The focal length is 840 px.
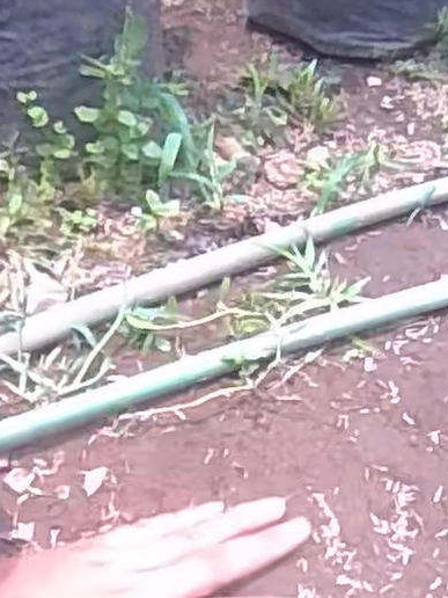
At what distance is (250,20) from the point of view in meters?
0.74

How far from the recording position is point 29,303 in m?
0.53

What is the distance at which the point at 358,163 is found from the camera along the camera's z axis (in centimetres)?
61.7

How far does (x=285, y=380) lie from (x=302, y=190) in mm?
160

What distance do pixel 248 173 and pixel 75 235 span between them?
0.429 feet

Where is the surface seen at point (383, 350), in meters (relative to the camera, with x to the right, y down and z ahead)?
(0.101, 0.033, 0.527)

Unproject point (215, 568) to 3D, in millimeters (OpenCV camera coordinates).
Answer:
(-4, 137, 419)

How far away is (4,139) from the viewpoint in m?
0.57

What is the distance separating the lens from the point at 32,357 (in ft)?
1.69

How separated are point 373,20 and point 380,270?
0.771 feet

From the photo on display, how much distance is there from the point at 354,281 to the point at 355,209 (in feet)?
0.20

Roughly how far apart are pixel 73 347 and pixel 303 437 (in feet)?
0.51

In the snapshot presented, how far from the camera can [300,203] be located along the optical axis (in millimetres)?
605

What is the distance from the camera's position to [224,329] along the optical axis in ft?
1.77

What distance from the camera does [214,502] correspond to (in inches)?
18.15

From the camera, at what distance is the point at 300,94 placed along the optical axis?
0.66 metres

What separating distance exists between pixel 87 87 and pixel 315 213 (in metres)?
0.17

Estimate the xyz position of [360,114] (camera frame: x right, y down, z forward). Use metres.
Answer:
(0.109, -0.145, 0.677)
